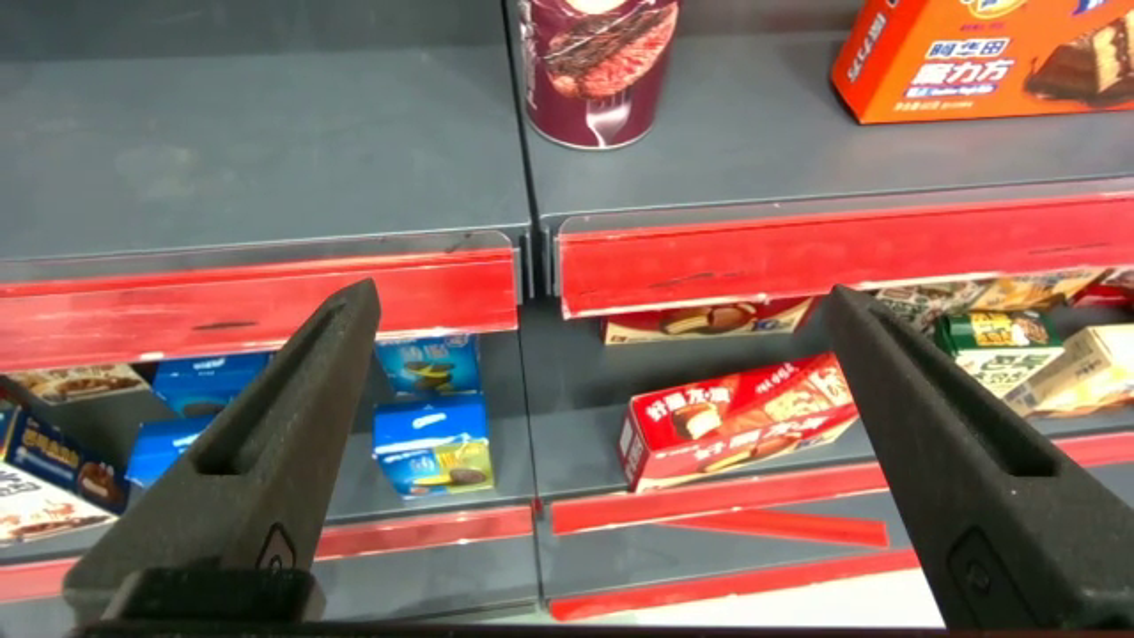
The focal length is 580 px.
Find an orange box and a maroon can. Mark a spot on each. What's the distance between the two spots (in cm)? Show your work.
Orange box: at (975, 52), depth: about 25.1 cm
Maroon can: at (599, 64), depth: about 23.3 cm
Gap across the image: about 16.7 cm
Depth gap = 25.1 - 23.3 = 1.8 cm
Total distance = sqrt(gap across the image^2 + depth gap^2) = sqrt(16.7^2 + 1.8^2) = 16.8 cm
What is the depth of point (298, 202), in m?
0.266
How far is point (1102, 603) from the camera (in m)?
0.061
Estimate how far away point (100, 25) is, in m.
0.331
